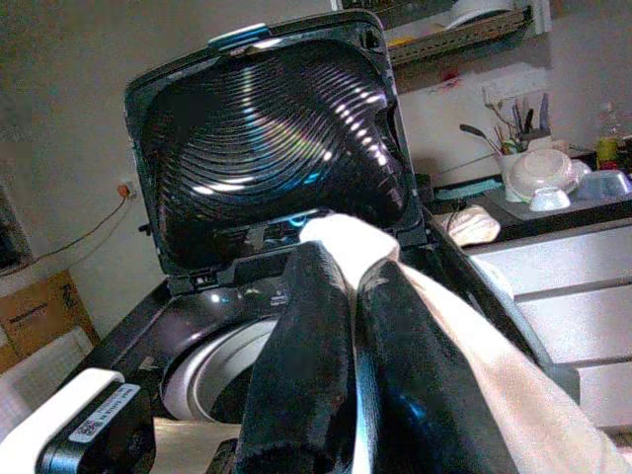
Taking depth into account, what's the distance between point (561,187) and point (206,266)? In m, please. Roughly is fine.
1.18
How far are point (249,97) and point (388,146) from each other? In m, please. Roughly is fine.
0.27
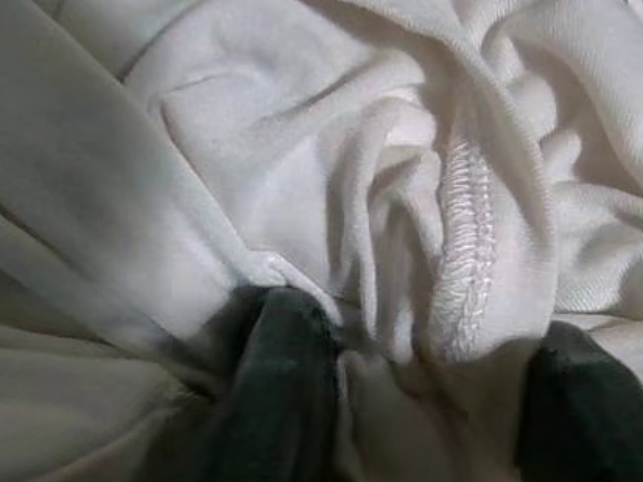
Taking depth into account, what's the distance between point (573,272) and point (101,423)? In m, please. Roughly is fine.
0.07
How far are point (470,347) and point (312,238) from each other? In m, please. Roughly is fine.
0.03
